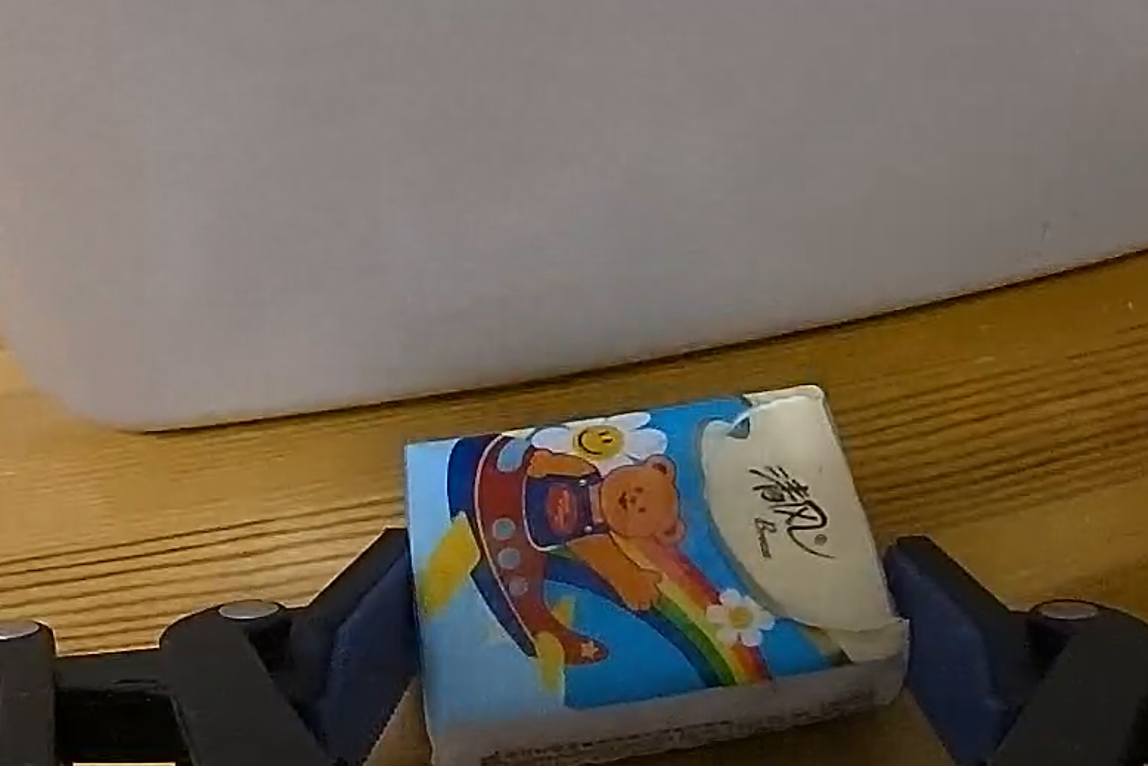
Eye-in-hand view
Q1. In the real world, how wide is the box at (627, 582)?
[a] 5.8 centimetres
[b] 11.0 centimetres
A1. a

Q2. Depth reading at the box at (627, 582)?
[a] 8.1 centimetres
[b] 13.1 centimetres
A2. b

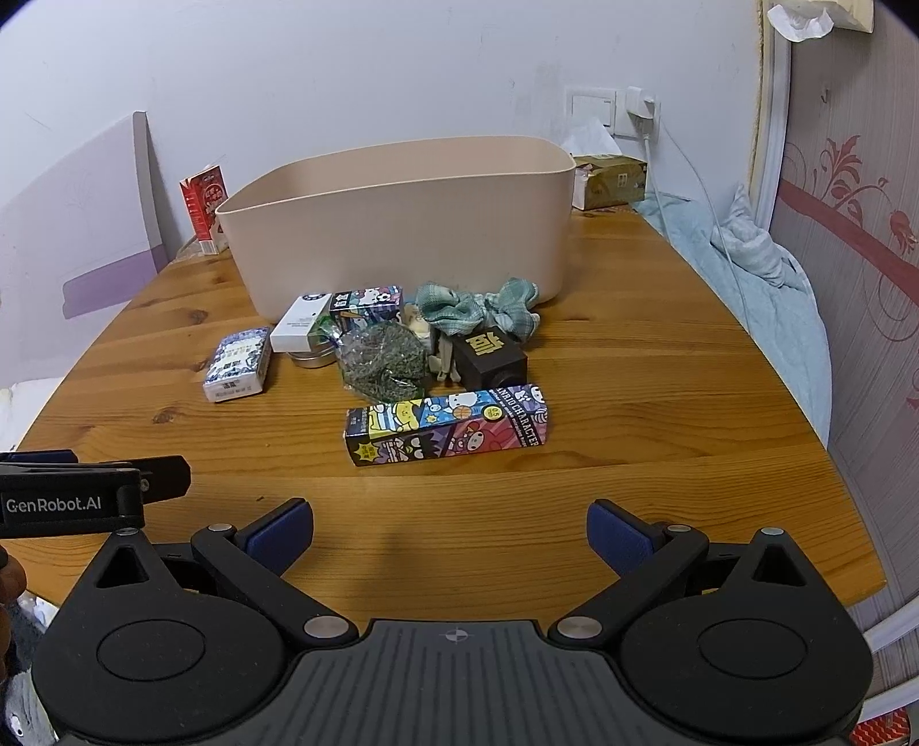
Q3. In the real world, how wide is the long cartoon box at (464, 423)?
[a] 2.1 centimetres
[b] 5.5 centimetres
[c] 9.1 centimetres
[d] 3.4 centimetres
A3. d

Q4. Depth reading at the beige plastic bin?
[a] 15.9 centimetres
[b] 27.4 centimetres
A4. b

